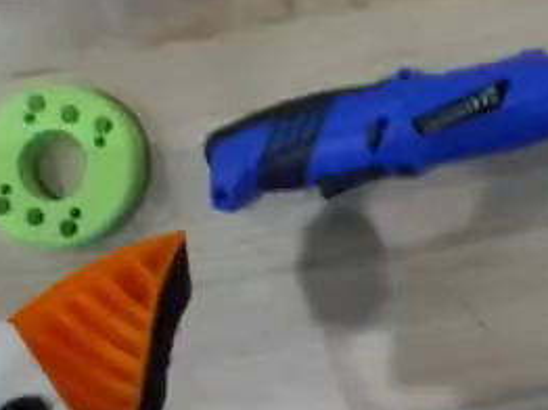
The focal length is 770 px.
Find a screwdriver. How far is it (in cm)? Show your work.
Position in the image: (408, 126)
Edge pixels: (398, 71), (424, 170)
Apparent size = √((424 - 398)² + (170 - 71)²) = 102 px
Actual size ≈ 4.9 cm
Distance from the camera = focal length × actual size / apparent size = 770 × 4.9 / 102 = 37.0 cm
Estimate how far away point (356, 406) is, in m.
0.411
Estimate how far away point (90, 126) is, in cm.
40.2
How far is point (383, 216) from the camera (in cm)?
41.3
